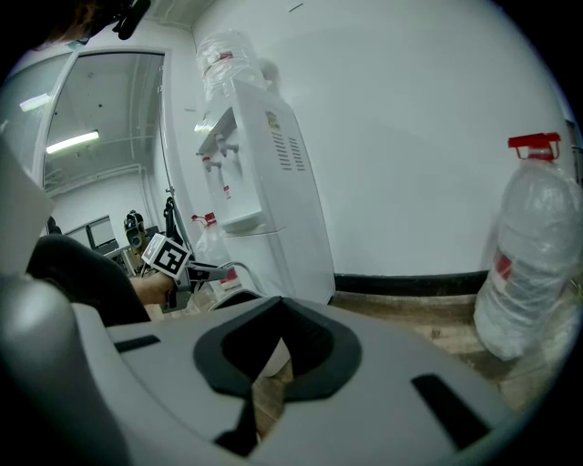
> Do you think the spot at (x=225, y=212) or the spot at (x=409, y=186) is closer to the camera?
spot at (x=409, y=186)
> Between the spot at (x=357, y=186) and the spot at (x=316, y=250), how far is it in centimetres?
25.6
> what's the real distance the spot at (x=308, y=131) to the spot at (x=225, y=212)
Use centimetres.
41.8
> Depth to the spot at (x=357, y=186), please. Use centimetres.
40.8
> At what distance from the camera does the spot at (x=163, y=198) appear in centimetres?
221.1
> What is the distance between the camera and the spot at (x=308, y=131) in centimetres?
42.8
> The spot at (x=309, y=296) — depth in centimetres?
42.4
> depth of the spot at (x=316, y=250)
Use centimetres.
46.4
